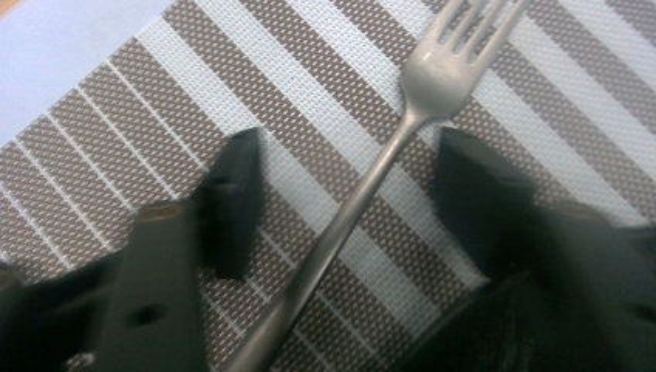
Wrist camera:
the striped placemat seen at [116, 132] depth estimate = 0.11 m
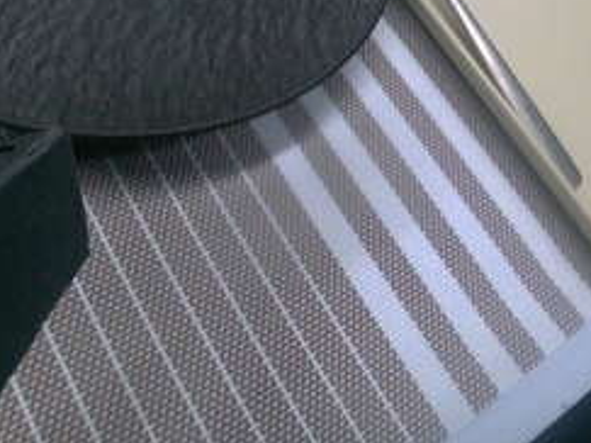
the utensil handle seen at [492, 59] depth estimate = 0.22 m
